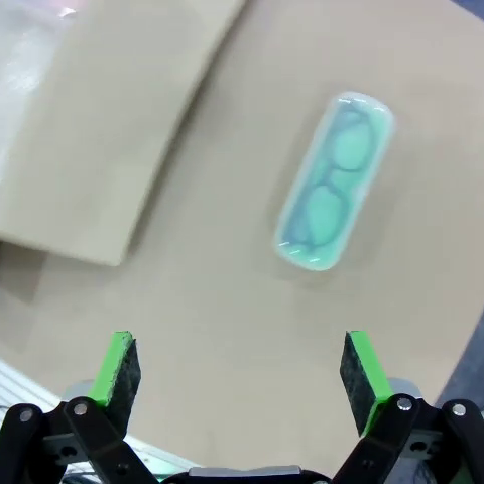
Prompt: Looking at the mint case, how wide is it?
A: 126 mm B: 65 mm
Response: B

Prompt: What distance is the mint case from the camera at?
A: 318 mm B: 1824 mm C: 570 mm D: 1019 mm
Response: A

